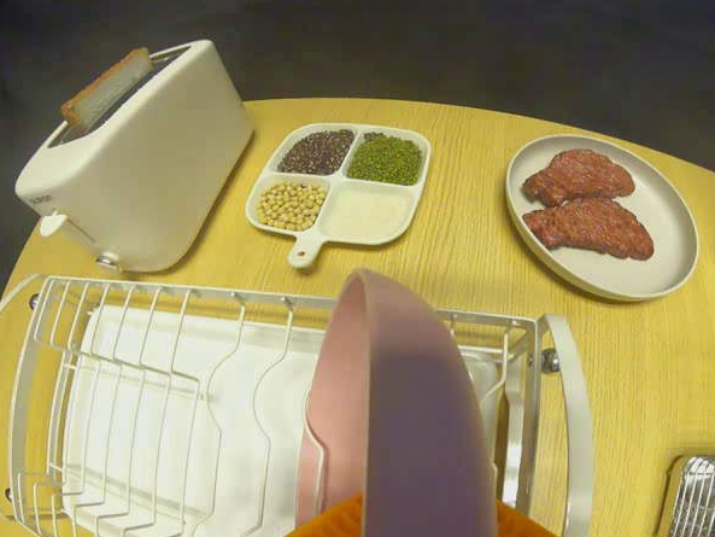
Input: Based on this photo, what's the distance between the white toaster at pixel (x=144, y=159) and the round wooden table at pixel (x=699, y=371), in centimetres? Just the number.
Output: 50.1
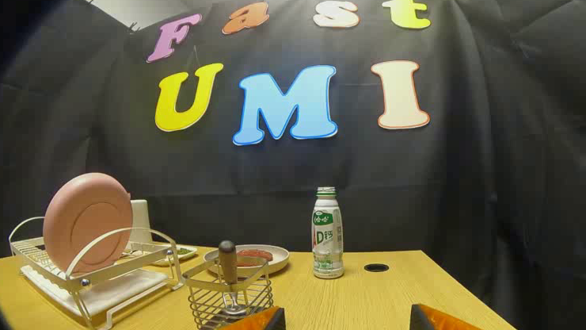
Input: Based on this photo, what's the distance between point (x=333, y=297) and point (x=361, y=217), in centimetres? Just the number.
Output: 39.9
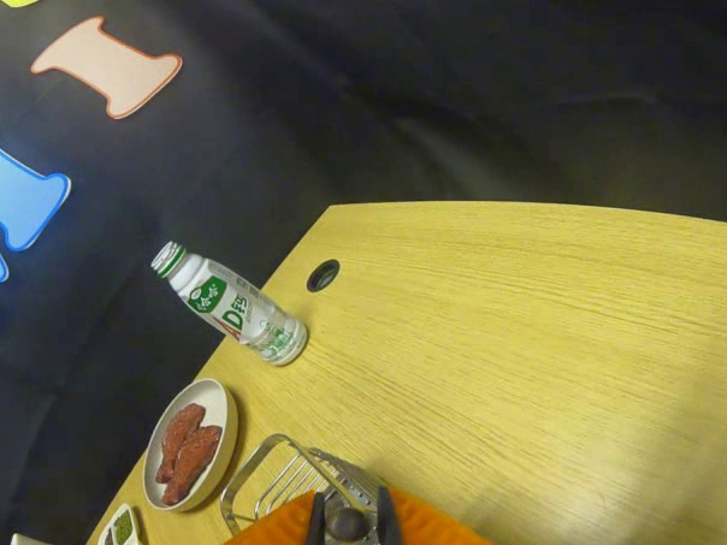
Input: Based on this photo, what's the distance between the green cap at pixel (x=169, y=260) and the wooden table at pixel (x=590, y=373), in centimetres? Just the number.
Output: 35.1
